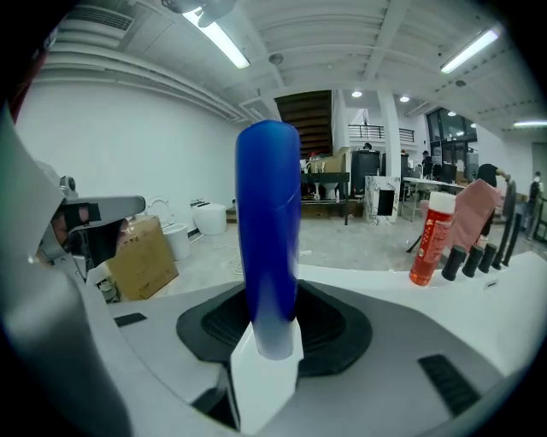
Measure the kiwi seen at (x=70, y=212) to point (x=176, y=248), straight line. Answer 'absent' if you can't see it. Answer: absent
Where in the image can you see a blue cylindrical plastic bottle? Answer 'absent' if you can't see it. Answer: (x=269, y=231)
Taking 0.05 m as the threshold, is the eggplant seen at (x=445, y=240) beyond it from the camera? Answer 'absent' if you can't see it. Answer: absent
